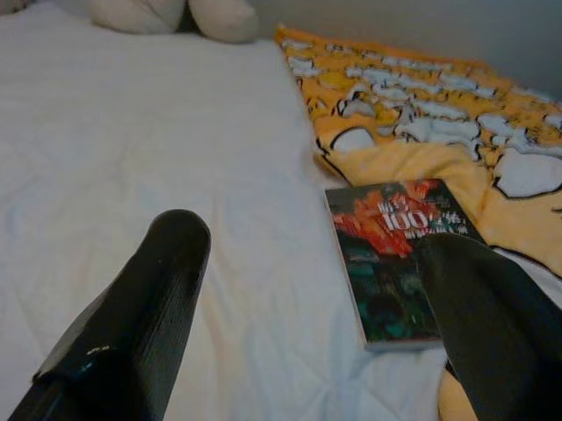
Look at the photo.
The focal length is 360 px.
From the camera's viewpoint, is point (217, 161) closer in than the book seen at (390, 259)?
no
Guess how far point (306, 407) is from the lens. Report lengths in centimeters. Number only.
23.5
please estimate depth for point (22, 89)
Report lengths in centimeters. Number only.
55.8
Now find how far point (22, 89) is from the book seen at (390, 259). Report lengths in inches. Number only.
23.9
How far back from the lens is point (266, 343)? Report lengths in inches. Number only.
10.2
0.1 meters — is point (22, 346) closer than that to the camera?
no
